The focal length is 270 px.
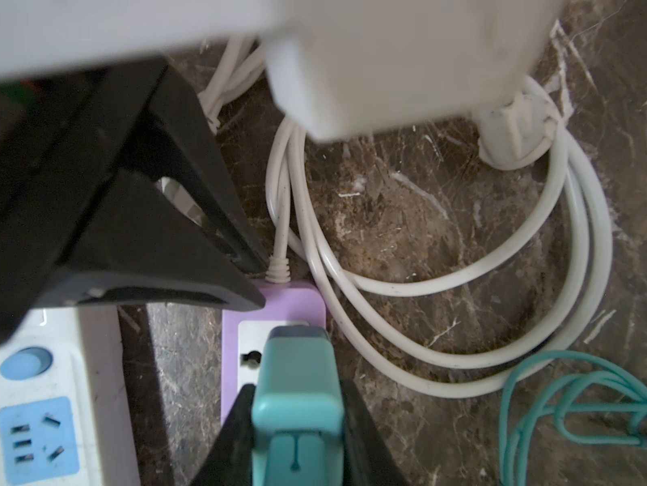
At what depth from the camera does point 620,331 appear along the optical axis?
7.08 inches

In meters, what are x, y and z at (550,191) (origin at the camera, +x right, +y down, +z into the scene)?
(0.114, -0.024, 0.149)

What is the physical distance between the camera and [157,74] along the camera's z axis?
67 millimetres

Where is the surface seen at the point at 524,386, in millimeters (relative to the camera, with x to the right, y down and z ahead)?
(116, 79, 173)

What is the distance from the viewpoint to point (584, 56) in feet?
0.586

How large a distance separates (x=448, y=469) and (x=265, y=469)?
0.152 meters

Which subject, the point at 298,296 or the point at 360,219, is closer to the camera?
the point at 298,296

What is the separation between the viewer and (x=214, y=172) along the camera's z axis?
0.085 m

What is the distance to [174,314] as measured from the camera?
14.9 centimetres

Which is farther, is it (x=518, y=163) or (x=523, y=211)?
(x=523, y=211)

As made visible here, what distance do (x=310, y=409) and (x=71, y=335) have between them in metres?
0.122

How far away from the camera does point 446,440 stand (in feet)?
0.547

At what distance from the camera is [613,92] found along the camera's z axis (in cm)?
18.0

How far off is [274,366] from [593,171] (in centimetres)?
19.4

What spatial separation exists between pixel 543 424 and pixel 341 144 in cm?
19.4

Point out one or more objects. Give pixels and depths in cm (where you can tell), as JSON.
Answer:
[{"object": "teal plug", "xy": [297, 400], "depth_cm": 7.3}, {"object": "white cord", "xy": [458, 280]}, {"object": "teal cable", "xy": [582, 400]}]

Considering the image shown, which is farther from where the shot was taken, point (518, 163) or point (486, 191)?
point (486, 191)

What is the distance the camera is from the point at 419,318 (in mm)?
165
